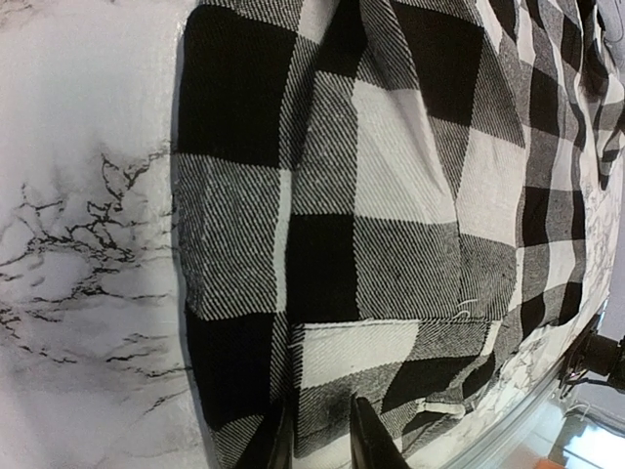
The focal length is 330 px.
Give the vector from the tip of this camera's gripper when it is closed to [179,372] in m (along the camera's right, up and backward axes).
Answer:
(-0.045, 0.011, 0.000)

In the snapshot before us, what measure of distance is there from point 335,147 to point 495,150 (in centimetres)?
6.6

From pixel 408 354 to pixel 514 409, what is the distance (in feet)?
0.898

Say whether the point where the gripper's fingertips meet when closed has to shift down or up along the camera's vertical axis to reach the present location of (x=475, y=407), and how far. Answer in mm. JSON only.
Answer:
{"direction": "down", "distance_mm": 56}

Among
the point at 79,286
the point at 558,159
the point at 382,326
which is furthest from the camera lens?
the point at 558,159

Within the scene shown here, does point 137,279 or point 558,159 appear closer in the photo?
point 137,279

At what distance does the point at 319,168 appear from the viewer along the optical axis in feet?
0.274

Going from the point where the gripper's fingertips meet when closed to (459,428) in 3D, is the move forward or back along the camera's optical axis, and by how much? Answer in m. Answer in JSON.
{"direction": "forward", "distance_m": 0.109}

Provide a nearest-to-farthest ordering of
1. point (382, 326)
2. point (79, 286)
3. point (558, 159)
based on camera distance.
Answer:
point (79, 286) → point (382, 326) → point (558, 159)

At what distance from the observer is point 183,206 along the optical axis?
0.077m

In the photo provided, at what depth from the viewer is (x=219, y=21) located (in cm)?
7.1

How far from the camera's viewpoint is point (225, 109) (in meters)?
0.075

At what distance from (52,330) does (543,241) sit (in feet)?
0.868

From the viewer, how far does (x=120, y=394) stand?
0.084 m

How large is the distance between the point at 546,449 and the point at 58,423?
2.912 ft

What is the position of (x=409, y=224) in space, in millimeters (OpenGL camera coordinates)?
(26, 5, -93)

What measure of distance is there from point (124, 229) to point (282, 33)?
6.8 centimetres

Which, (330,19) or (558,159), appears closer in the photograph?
(330,19)

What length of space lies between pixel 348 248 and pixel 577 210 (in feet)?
0.793

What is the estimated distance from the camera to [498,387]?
22.4cm

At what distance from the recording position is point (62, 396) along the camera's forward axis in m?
0.073

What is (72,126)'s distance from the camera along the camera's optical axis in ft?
0.217

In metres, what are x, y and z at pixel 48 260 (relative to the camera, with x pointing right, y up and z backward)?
(-0.073, -0.005, -0.068)

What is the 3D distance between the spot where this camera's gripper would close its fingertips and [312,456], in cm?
2.4

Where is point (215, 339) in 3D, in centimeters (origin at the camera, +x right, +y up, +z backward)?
(-2.7, -2.6, -8.0)

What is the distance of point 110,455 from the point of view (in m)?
0.083
